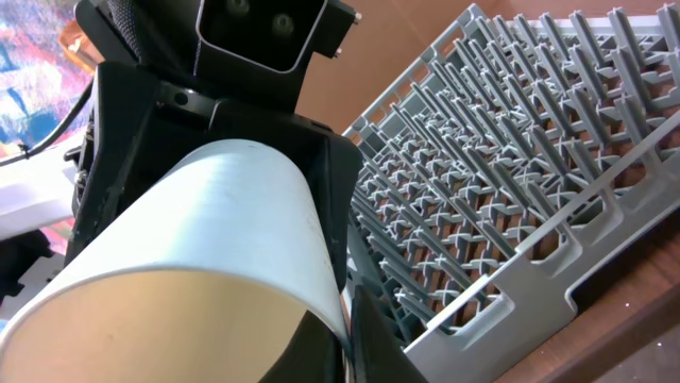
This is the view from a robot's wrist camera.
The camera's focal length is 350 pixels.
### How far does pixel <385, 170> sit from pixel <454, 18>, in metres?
Looks like 0.379 metres.

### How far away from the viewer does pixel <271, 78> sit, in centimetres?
It's roughly 15.7 centimetres from the lens.

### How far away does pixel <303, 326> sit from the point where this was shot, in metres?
0.072 metres.

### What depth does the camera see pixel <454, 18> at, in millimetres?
About 742 millimetres.

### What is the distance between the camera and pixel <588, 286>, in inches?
The camera is 12.1 inches from pixel <588, 286>.

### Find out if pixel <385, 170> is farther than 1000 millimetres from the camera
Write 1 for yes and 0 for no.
0

